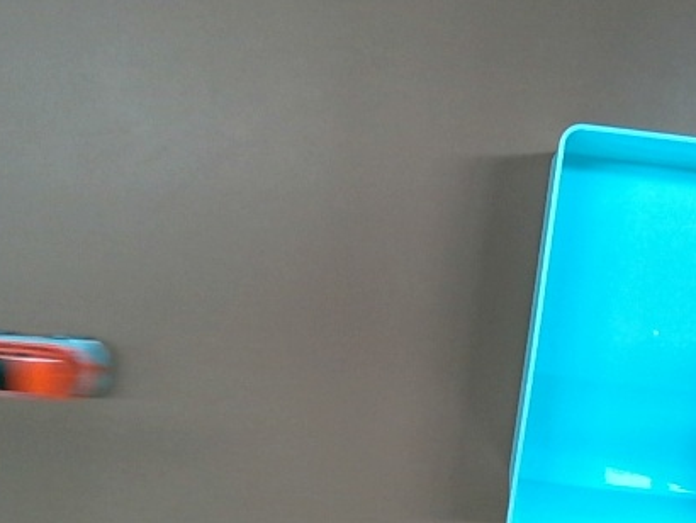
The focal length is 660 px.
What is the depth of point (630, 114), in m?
0.554
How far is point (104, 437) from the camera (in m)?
0.609
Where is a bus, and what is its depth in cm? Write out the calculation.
Pixel: (16, 369)
Endpoints: (16, 395), (19, 335)
Size in pixels = sqrt((19 - 16)^2 + (395 - 335)^2) = 60 px
Physical size ≈ 5.2 cm
Distance from the camera = focal length * physical size / size in pixels = 660 * 5.2 / 60 = 57.2 cm
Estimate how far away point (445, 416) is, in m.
0.600
